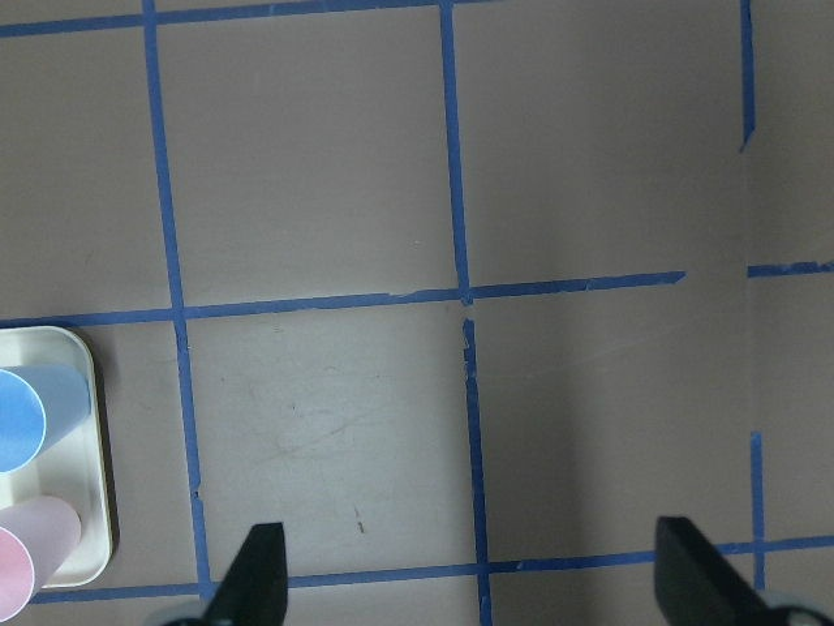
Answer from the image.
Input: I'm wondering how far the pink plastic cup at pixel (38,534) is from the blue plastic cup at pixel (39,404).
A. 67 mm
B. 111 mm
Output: B. 111 mm
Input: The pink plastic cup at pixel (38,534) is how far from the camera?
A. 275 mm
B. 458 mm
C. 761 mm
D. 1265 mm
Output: B. 458 mm
